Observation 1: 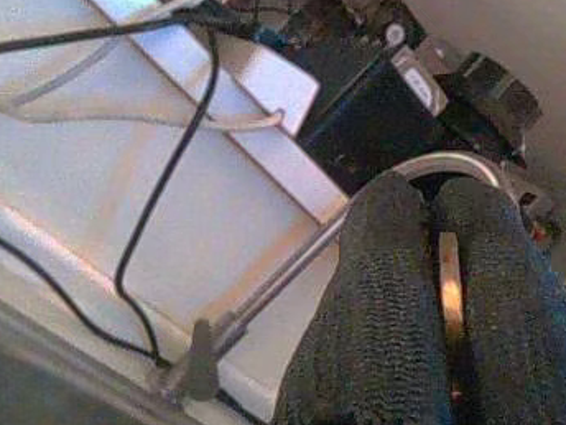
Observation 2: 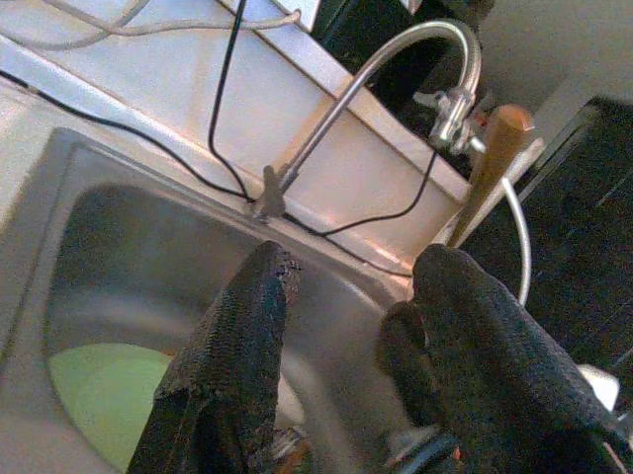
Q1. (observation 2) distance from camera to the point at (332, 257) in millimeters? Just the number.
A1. 675

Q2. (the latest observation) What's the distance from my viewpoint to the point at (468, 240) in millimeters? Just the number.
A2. 658

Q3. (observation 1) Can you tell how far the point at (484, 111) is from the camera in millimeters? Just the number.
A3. 830

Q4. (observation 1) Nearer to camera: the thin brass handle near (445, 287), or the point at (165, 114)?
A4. thin brass handle near (445, 287)

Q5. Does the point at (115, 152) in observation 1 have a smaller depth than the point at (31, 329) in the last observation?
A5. No.

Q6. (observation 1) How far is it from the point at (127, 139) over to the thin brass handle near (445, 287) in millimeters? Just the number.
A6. 520

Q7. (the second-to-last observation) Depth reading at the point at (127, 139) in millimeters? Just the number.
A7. 567

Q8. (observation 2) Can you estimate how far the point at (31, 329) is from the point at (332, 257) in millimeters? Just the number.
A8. 497

